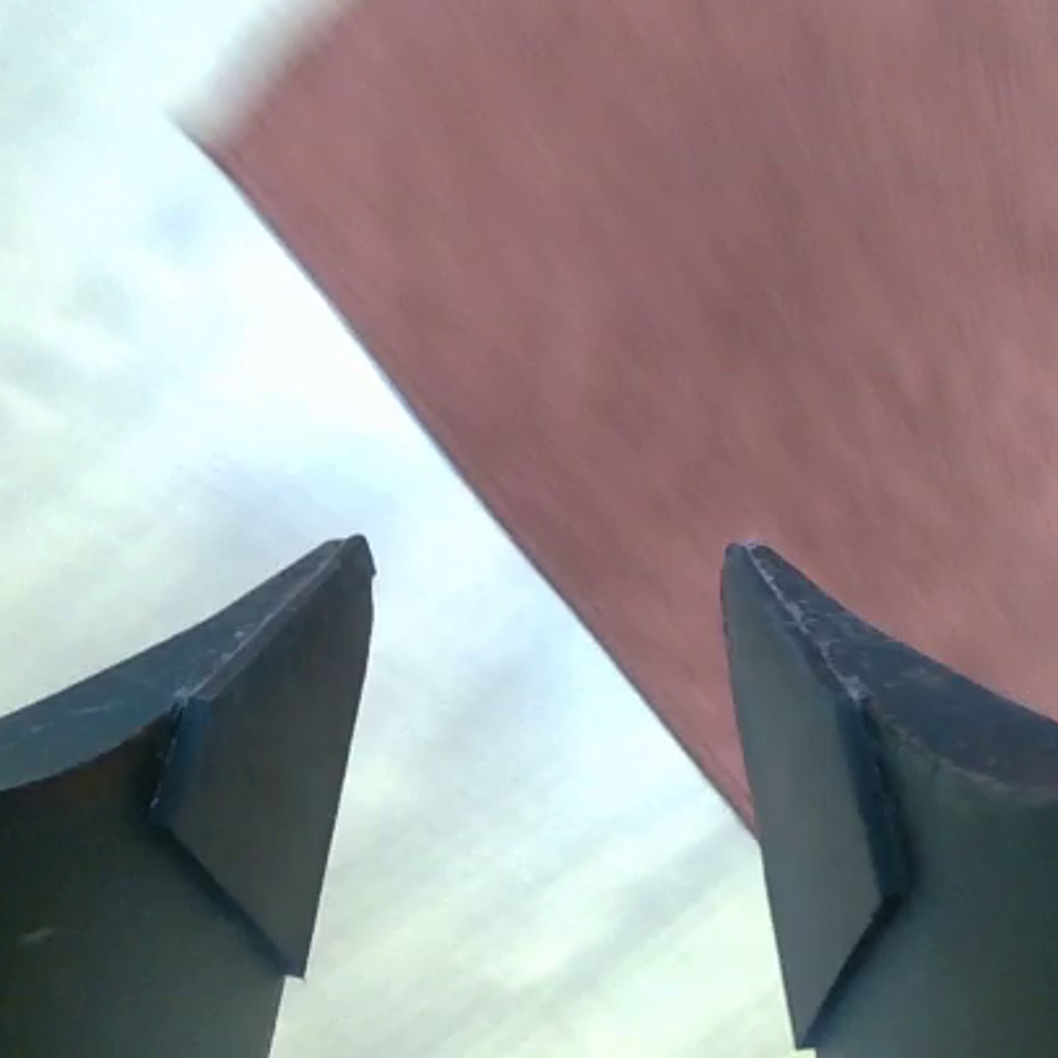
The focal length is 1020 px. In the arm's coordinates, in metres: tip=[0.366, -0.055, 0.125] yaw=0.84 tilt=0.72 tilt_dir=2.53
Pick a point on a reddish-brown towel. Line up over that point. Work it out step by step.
Reddish-brown towel: pixel (898, 198)
Going straight down, the gripper lands at: (608, 440)
Gap right in the picture ≈ 0.068 m
Gap up in the picture ≈ 0.058 m
Picture right, in the arm's axes = (cos(yaw), sin(yaw)) = (cos(0.84), sin(0.84)) = (0.667, 0.745)
Picture up, in the arm's axes = (-sin(yaw), cos(yaw)) = (-0.745, 0.667)
Move = gap right · picture right + gap up · picture up = 0.068 · (0.667, 0.745) + 0.058 · (-0.745, 0.667) = (0.002, 0.089) m
Goal = tip + move = (0.366, -0.055) + (0.002, 0.089) = (0.368, 0.034) m
Length of the move = √(0.002² + 0.089²) = 0.089 m
Lined up before moving (within 0.02 m)? 0.089 ≥ 0.02, so no
